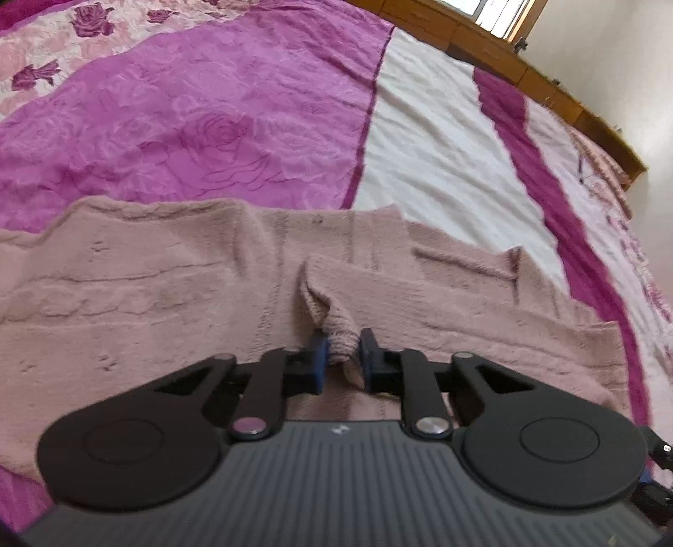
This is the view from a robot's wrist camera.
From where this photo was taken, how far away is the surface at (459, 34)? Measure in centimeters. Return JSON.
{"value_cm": 171.9}
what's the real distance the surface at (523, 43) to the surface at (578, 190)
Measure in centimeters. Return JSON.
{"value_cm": 211.5}
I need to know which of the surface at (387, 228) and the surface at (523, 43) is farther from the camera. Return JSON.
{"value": "surface at (523, 43)"}
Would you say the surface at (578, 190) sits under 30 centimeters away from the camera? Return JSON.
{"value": false}
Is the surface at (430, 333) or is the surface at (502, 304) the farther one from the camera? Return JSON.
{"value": "surface at (502, 304)"}
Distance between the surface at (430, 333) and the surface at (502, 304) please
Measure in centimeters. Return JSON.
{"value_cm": 9.8}
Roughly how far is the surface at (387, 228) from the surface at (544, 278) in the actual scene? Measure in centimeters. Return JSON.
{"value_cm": 18.9}
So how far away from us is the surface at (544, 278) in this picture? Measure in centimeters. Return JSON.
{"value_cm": 28.1}
